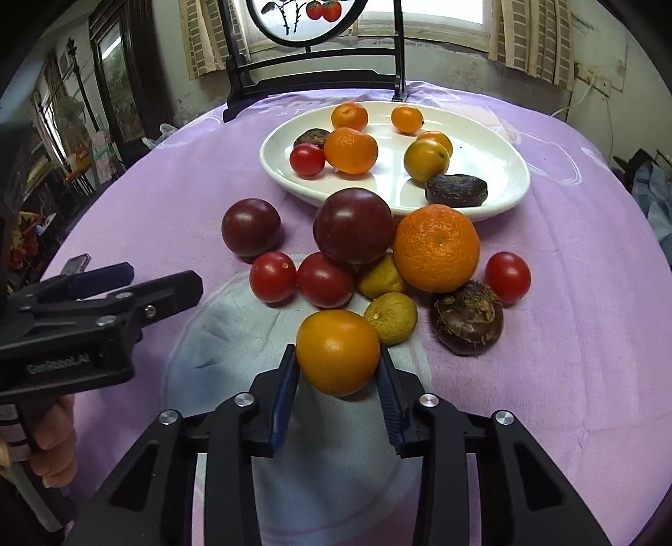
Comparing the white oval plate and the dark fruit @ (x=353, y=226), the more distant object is the white oval plate.
